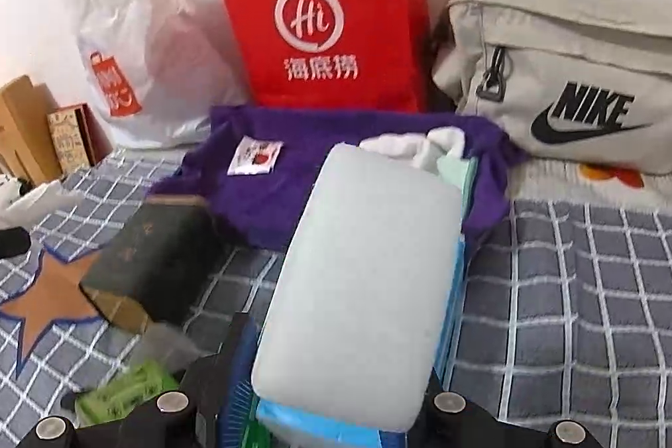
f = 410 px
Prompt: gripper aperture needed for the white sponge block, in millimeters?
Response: 33

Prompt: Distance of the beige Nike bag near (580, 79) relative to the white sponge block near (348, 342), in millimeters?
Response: 407

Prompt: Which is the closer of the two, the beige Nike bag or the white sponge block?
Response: white sponge block

